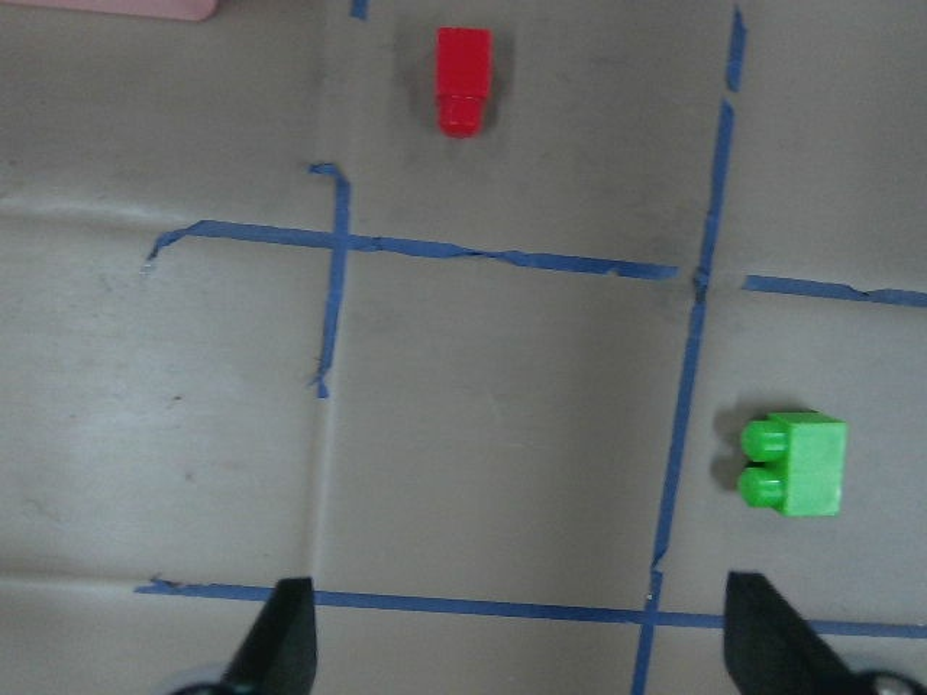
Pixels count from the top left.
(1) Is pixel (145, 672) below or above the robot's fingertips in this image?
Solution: Below
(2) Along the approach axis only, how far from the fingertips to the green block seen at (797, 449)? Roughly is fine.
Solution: About 27cm
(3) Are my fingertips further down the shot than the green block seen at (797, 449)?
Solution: Yes
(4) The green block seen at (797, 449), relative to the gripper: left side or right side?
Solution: Right
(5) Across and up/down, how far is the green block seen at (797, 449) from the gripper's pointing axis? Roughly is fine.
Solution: 20cm right, then 4cm down
